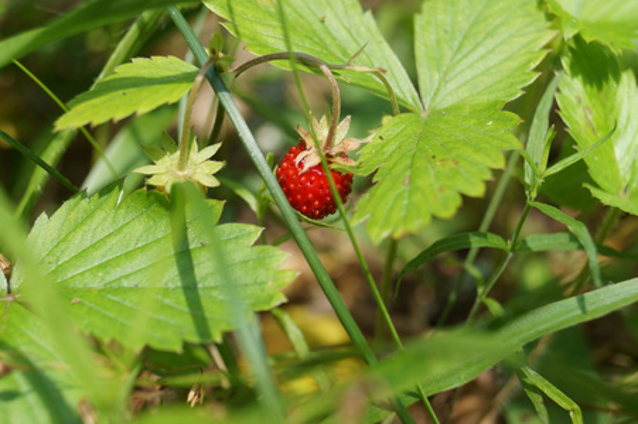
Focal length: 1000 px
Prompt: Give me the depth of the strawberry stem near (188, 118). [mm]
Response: ~137mm.

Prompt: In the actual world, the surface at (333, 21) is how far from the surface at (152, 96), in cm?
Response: ~3.7cm.

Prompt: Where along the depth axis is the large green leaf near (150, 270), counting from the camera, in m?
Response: ~0.137m.

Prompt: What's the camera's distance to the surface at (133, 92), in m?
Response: ~0.144m.

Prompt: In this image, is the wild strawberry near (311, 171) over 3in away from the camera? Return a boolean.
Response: True

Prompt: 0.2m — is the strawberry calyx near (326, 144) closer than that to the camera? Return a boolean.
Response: True

